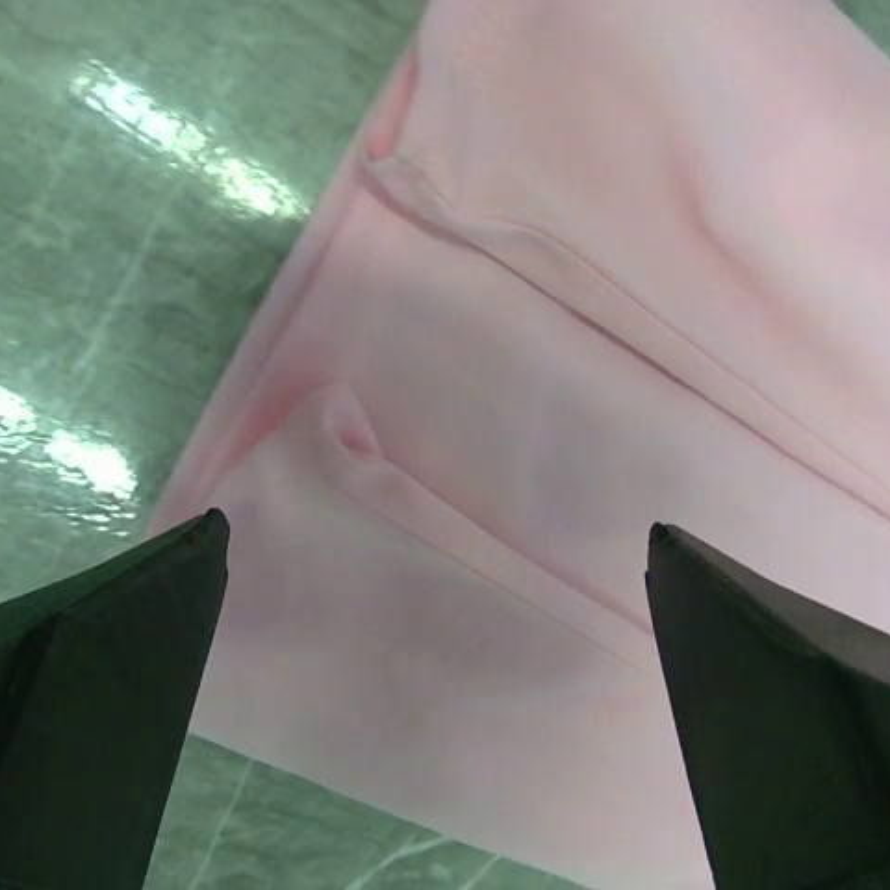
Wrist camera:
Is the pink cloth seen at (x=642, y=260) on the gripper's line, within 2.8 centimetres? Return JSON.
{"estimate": false}
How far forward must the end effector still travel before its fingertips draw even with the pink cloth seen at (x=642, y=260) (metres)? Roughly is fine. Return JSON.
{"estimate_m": 0.09}
